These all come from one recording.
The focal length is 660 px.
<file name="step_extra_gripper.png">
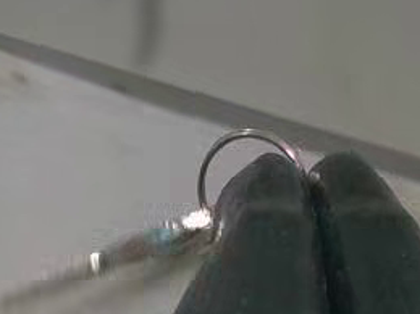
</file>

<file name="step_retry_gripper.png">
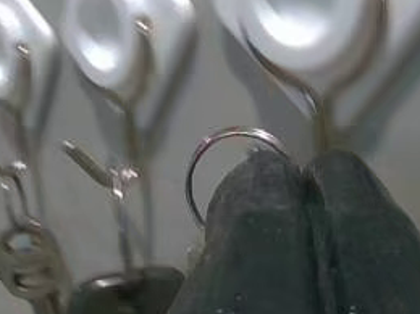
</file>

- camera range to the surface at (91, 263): 204 mm.
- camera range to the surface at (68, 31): 173 mm.
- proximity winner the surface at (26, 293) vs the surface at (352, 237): The surface at (352, 237).
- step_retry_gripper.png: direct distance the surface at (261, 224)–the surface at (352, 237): 10 mm.
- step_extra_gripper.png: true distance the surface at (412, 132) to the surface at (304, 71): 42 mm.
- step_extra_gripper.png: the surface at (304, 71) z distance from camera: 220 mm.
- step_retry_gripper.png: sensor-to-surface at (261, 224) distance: 73 mm.
